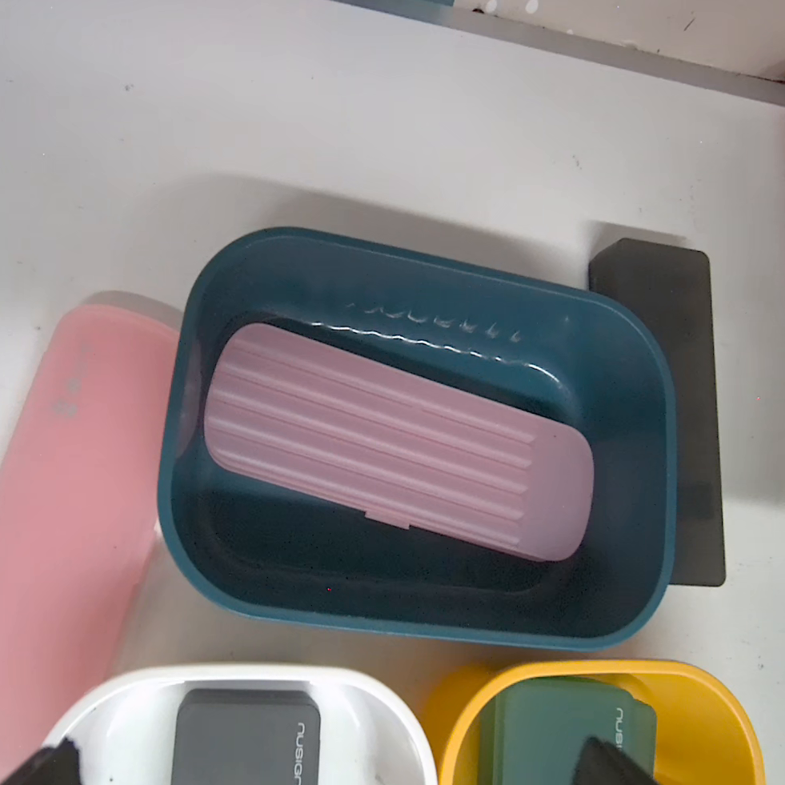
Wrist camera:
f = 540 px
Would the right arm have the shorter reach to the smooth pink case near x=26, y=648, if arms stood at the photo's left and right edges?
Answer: no
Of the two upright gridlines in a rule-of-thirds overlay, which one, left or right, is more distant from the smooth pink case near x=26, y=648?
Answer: right
